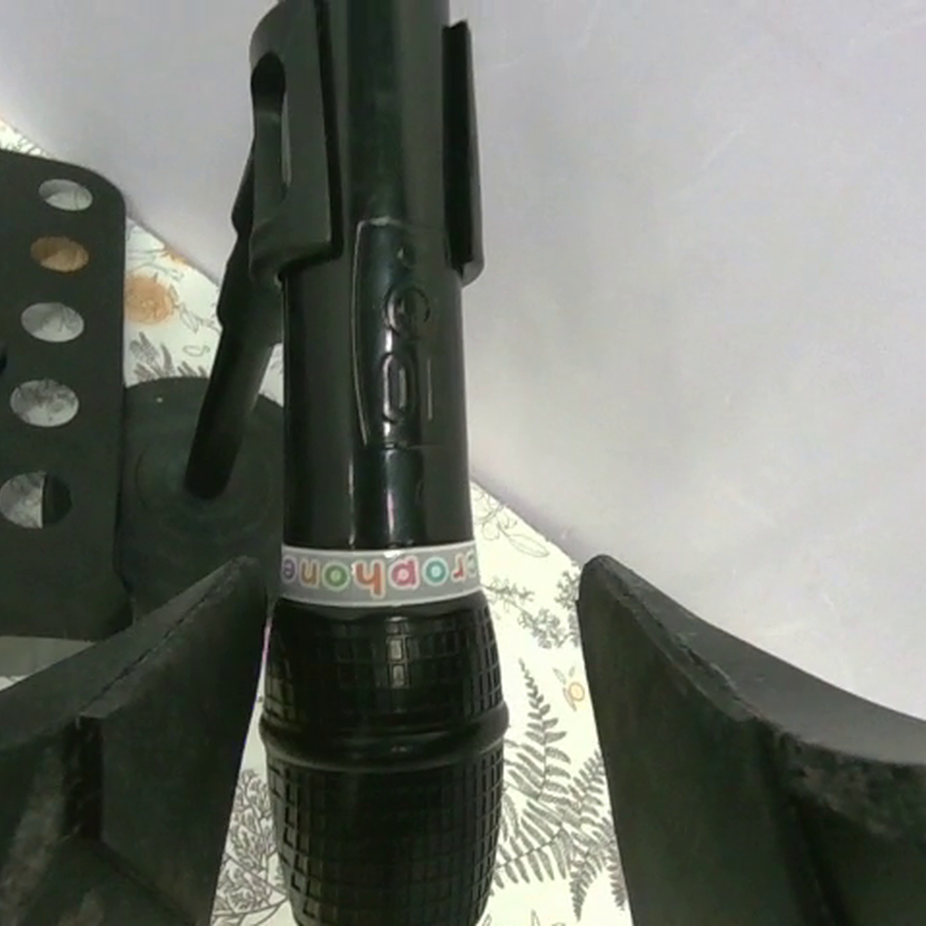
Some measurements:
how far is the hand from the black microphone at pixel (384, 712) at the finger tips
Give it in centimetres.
3
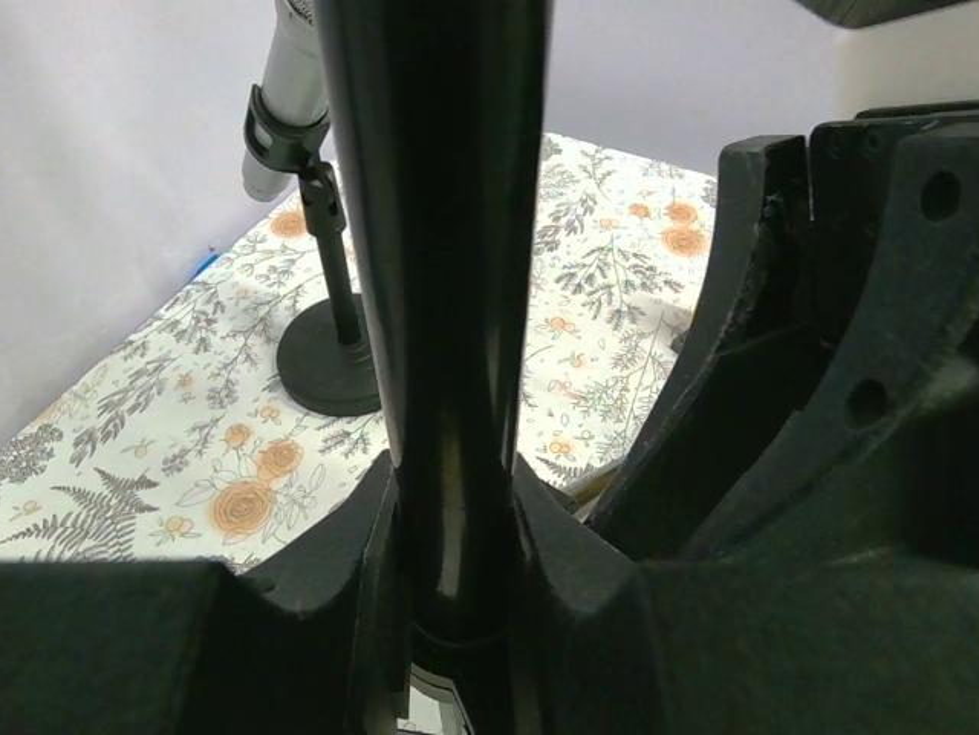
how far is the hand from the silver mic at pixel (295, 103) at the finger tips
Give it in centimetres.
24
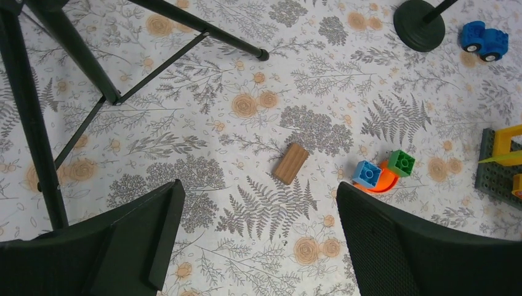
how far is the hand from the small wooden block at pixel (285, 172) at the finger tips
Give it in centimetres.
25
